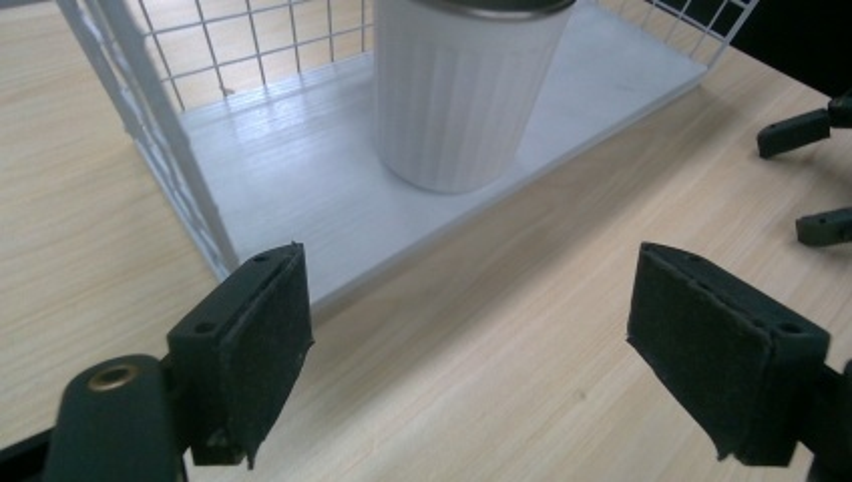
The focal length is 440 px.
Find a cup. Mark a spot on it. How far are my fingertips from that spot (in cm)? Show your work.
Where the fingertips would meet: pixel (463, 270), depth ≈ 11.4 cm
Cup: pixel (457, 91), depth ≈ 17.9 cm
Ahead = object depth - fingertip depth = 17.9 - 11.4 = 6.5 cm
Right of the fingertips ≈ 0.3 cm
Down from the fingertips ≈ -6.9 cm
Straight-line distance = √(ahead² + right² + down²) = √(6.5² + 0.3² + (-6.9)²) = 9.5 cm
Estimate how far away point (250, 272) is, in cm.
8.4
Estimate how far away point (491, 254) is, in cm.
23.7
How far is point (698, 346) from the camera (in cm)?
7.6
